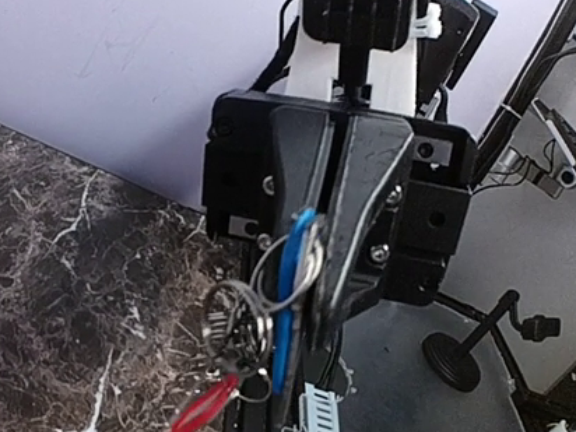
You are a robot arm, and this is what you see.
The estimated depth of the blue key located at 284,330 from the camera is 102 millimetres.
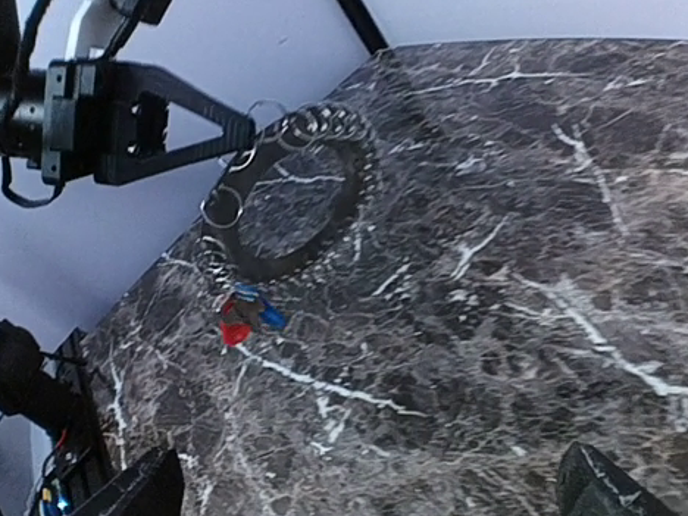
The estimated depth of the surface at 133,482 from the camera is 80 millimetres.
